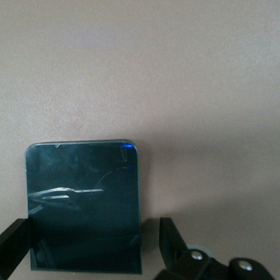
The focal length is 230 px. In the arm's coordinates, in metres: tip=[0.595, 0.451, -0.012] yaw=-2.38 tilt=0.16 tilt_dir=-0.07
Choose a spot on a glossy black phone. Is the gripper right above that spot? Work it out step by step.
Glossy black phone: pixel (83, 192)
Where the gripper would land: (96, 222)
Gap right in the picture ≈ -0.004 m
Gap up in the picture ≈ 0.026 m
Picture right, in the arm's axes = (cos(yaw), sin(yaw)) = (cos(-2.38), sin(-2.38)) = (-0.724, -0.690)
Picture up, in the arm's axes = (-sin(yaw), cos(yaw)) = (0.690, -0.724)
Move = gap right × picture right + gap up × picture up = -0.004 × (-0.724, -0.690) + 0.026 × (0.690, -0.724) = (0.021, -0.016) m
Target = tip + move = (0.595, 0.451) + (0.021, -0.016) = (0.616, 0.435) m
Distance to move = √(0.021² + (-0.016)²) = 0.026 m
Lined up (within 0.02 m)? 0.026 ≥ 0.02, so no
